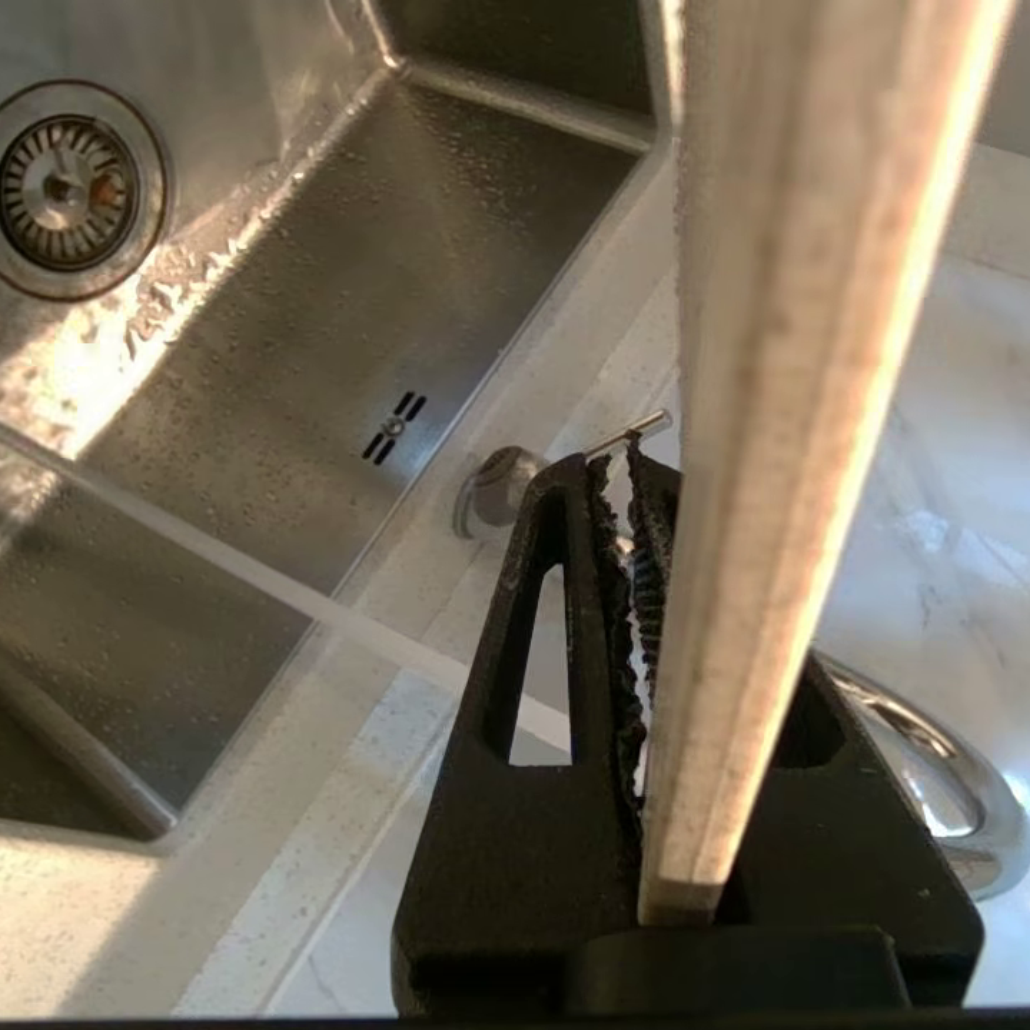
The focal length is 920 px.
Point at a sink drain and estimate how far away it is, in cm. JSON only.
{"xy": [67, 169], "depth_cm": 49.5}
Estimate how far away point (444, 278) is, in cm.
57.7
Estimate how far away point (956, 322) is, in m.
0.612
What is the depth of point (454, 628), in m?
0.568
